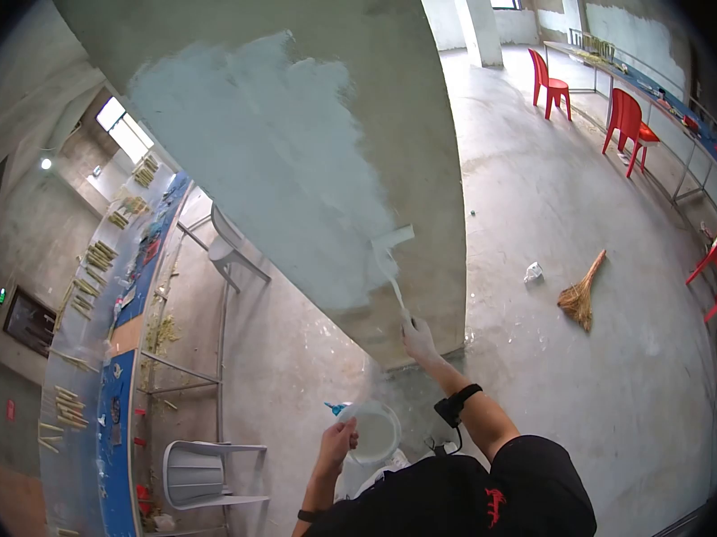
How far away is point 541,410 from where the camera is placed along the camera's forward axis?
1115mm

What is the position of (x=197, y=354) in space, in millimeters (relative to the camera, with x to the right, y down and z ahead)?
(-1405, 736, 2029)

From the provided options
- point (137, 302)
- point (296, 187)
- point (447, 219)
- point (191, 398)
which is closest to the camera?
point (296, 187)

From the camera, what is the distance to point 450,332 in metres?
1.217

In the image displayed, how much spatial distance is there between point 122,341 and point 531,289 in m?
2.672

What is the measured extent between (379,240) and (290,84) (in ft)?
1.325

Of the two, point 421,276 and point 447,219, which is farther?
point 421,276

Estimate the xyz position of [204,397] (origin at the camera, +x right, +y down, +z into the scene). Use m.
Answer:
(-1.248, 1.036, 1.795)

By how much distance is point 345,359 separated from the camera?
1.686 metres

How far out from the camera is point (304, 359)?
175.2 centimetres

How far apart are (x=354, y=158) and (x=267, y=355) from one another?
1729 millimetres

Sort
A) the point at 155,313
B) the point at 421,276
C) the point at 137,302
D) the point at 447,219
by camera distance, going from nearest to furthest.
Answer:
1. the point at 447,219
2. the point at 421,276
3. the point at 137,302
4. the point at 155,313

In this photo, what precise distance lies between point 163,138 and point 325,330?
165.1 centimetres

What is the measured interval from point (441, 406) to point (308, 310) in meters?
1.589

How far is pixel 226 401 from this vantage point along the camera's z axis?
5.695 feet

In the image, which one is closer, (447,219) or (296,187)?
(296,187)

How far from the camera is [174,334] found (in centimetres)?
234.2

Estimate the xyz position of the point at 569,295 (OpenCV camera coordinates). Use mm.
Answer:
(1349, 147, 1372)

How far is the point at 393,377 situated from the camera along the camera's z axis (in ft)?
5.006

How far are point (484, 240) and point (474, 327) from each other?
2.139 feet

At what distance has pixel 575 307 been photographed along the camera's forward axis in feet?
4.296

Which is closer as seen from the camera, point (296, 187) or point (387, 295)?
point (296, 187)

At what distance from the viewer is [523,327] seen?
1.400 meters
